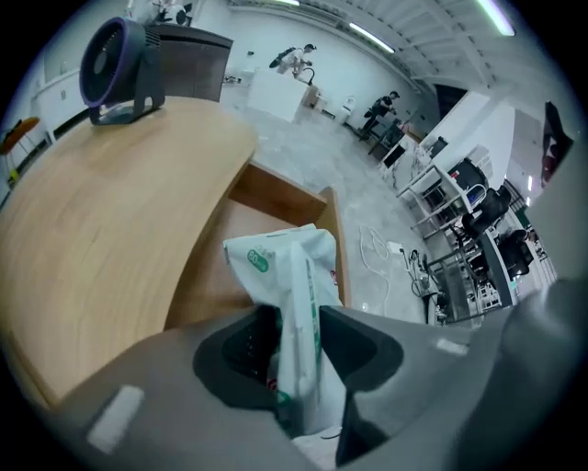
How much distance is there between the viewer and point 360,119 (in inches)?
139.30

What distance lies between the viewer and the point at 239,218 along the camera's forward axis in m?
0.232

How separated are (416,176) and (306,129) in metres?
1.882

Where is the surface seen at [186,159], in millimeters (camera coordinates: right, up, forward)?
(-113, 80, 110)

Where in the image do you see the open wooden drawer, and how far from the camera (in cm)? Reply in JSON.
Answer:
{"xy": [275, 189], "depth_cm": 24.7}

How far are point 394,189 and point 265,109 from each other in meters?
2.348

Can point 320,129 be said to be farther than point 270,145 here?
Yes

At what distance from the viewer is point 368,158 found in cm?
232.1

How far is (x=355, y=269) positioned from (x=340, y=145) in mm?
2049

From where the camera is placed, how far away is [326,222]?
265 mm

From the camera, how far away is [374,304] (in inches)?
27.57

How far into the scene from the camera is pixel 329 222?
0.842 feet

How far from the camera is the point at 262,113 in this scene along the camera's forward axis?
1469 mm

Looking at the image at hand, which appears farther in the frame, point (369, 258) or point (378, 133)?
point (378, 133)

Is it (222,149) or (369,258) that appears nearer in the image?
(222,149)

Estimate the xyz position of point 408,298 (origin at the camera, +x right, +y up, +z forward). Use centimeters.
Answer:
(86.4, -47.0, 84.3)

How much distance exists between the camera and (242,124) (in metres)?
0.187

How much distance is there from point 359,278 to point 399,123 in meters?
3.425

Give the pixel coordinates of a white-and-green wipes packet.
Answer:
[281, 261]
